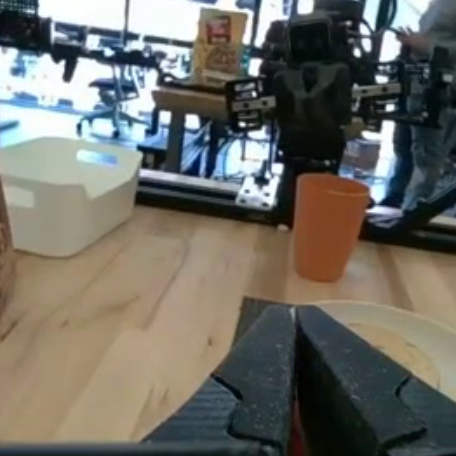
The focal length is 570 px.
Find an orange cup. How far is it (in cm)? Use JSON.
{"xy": [333, 199], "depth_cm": 56.6}
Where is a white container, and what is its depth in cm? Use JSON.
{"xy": [51, 166], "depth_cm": 70.1}
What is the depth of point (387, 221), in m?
0.762
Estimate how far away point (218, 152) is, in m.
3.248
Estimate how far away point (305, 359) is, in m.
0.088
